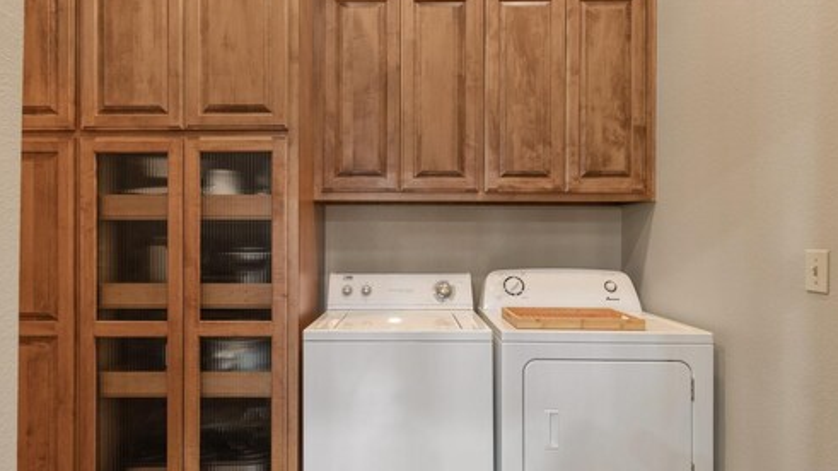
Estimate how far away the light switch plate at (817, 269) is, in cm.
144.0
